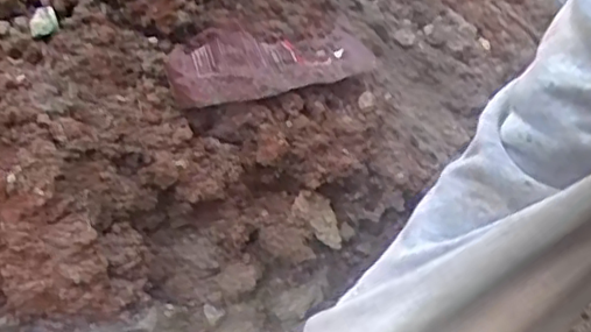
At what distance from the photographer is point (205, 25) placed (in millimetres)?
412

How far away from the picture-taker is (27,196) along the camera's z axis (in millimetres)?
325

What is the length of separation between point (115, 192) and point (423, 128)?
25.0cm

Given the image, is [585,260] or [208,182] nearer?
[585,260]

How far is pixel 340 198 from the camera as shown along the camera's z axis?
1.443ft

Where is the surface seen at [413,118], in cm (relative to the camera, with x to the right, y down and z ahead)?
(8.3, -3.4, 52.2)

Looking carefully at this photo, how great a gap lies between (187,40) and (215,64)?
34 millimetres

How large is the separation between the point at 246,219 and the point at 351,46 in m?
0.128

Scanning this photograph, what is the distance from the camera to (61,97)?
342 mm

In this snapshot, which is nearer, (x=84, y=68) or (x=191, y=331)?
(x=84, y=68)

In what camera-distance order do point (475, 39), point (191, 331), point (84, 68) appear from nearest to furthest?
point (84, 68) < point (191, 331) < point (475, 39)

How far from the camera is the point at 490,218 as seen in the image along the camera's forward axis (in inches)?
11.86

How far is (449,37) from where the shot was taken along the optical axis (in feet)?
2.154

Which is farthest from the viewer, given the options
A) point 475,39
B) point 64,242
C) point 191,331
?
point 475,39

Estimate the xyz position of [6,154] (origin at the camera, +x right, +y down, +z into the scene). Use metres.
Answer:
(-0.128, -0.005, 0.330)

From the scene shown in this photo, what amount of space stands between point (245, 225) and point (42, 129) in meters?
0.120

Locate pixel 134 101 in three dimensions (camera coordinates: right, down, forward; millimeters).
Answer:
(-81, -32, 374)

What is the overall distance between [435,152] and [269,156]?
0.179 meters

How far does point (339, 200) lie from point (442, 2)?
35.4cm

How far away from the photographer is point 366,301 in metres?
0.309

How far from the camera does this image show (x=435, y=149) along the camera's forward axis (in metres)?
0.531

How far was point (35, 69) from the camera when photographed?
1.147 ft

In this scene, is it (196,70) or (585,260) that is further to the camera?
(196,70)
